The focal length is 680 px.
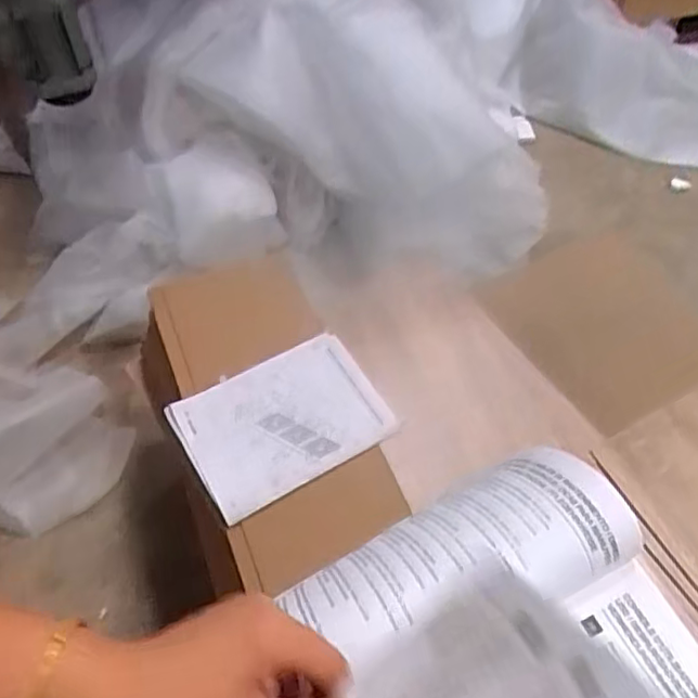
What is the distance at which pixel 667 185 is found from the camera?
69.92 inches

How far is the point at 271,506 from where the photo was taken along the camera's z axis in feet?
2.943

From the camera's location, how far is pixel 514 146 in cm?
146.6

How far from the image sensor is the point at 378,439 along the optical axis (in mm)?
953

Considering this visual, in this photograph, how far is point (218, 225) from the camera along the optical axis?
4.942 feet

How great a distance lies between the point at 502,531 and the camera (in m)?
0.425

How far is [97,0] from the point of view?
5.519 ft

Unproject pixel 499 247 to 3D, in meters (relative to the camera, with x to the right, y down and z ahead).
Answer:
(0.348, -0.235, 1.569)

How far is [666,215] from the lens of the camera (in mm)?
1671

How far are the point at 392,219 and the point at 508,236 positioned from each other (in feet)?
0.974

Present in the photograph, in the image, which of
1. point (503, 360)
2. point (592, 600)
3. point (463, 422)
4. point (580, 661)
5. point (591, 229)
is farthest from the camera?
point (591, 229)

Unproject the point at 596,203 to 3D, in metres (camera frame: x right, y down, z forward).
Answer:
(0.620, -0.365, 1.698)

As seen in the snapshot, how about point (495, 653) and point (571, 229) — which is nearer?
point (495, 653)

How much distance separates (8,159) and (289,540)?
1.562 metres

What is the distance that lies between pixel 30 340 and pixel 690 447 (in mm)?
1427

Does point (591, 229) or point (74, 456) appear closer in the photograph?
point (74, 456)

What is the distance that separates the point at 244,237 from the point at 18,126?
34.81 inches

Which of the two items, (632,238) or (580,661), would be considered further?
(632,238)

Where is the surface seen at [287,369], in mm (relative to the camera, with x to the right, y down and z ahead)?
(-93, 30, 1029)

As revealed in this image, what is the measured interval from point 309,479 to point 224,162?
82.7cm

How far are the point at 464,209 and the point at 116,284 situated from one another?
77.7 centimetres

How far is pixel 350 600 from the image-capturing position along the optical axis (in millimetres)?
408

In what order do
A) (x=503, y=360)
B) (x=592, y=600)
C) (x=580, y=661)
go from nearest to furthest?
(x=580, y=661)
(x=592, y=600)
(x=503, y=360)
